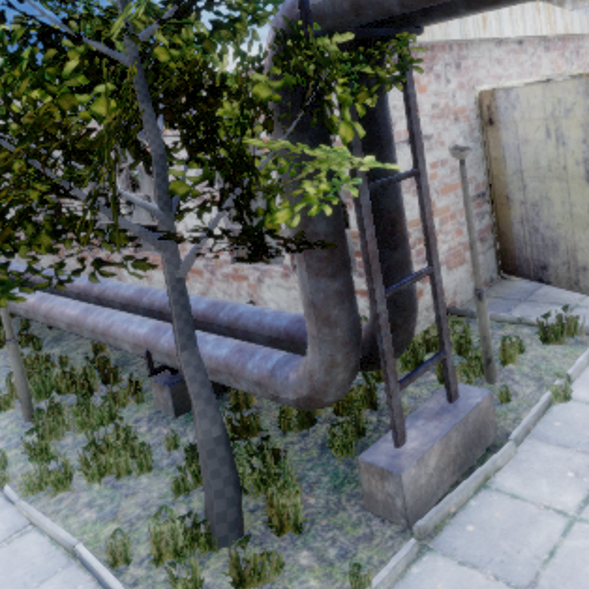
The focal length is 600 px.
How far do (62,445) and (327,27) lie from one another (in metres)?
7.16

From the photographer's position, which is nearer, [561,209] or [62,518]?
[62,518]

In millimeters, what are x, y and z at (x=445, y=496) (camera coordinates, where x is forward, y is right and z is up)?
(6597, 1610, -2010)

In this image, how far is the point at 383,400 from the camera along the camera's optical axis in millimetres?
8731

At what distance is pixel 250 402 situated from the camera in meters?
9.14

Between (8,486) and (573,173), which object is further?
(573,173)

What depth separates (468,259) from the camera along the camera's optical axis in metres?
11.5

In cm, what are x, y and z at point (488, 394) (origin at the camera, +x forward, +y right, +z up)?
(709, 228, -111)

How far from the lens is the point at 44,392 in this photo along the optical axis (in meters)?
11.2

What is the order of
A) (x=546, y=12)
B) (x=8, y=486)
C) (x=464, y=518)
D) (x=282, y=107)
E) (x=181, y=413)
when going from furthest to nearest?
(x=546, y=12)
(x=181, y=413)
(x=8, y=486)
(x=464, y=518)
(x=282, y=107)

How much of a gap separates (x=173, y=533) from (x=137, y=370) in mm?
5269

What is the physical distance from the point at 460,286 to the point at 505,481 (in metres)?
5.38

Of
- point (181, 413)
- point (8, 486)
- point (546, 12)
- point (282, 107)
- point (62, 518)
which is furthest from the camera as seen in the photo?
point (546, 12)

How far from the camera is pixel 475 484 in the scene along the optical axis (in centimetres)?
653

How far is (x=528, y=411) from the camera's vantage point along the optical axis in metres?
7.67

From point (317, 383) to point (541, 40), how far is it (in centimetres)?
1092

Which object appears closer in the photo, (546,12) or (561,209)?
(561,209)

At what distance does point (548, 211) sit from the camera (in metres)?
10.6

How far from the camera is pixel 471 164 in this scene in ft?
37.3

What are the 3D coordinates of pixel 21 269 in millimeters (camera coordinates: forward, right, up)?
(16407, -6849, 839)

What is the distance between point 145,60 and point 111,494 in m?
5.12

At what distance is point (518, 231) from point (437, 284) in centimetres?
575

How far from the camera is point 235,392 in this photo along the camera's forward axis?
9.24 metres
